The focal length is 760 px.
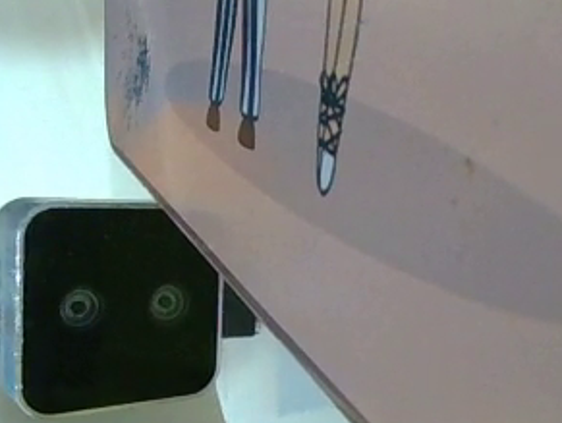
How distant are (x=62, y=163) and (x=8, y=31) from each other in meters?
0.108

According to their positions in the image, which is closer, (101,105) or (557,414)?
(557,414)

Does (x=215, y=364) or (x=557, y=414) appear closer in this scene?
(x=557, y=414)

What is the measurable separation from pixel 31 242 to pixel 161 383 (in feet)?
0.130

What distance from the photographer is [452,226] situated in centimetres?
6.1

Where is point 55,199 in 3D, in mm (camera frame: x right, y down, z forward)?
(-45, -2, 163)

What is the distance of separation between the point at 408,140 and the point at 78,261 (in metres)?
0.109

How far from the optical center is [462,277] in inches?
2.37

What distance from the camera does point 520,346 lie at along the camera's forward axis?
5.5cm

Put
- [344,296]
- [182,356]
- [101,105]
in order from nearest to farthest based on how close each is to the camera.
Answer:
[344,296] → [182,356] → [101,105]

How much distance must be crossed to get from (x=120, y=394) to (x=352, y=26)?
0.114 metres

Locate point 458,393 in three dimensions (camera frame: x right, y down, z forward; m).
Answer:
(0.015, 0.015, 0.061)

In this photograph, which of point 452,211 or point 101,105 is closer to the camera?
point 452,211

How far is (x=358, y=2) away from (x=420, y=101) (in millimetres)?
14

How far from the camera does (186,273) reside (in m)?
0.170

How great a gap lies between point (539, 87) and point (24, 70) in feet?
2.098

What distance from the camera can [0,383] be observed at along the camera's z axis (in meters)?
0.164

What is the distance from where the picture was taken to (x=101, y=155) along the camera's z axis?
0.667 m

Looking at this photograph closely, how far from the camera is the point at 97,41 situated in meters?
0.661

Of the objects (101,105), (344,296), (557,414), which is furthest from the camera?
(101,105)

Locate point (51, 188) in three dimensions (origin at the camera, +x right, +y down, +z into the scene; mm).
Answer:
(-184, -18, 657)

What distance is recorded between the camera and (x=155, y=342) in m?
0.167

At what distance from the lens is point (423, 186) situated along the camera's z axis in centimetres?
6.4
